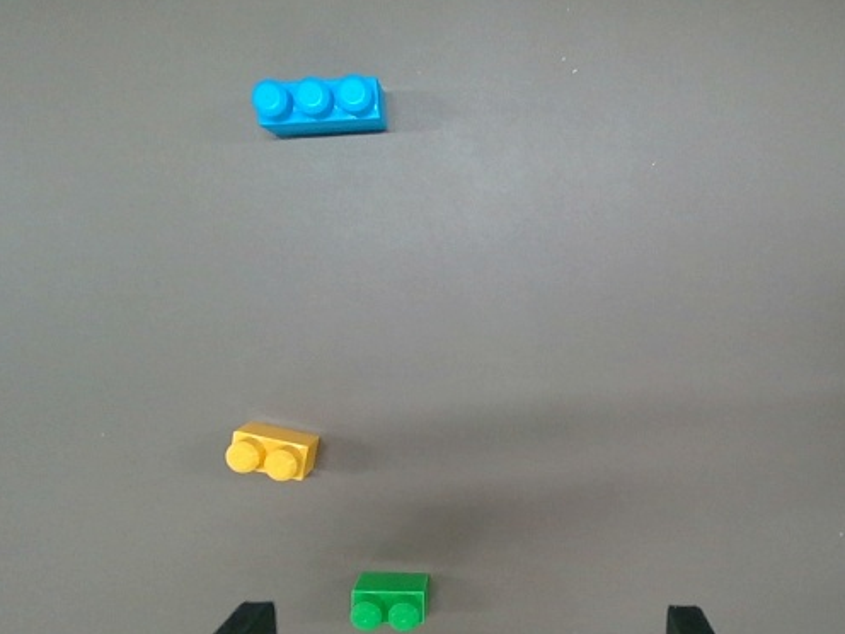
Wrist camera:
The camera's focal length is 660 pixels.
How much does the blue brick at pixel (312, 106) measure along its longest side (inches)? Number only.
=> 3.8
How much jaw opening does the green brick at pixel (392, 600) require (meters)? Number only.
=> 0.064
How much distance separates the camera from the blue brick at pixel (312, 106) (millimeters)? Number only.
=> 502
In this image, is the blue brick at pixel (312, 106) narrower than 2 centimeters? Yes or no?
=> no
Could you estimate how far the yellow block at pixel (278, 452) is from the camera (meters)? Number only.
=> 0.537
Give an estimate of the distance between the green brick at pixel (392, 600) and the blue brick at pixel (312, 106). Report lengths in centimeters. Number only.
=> 40.9
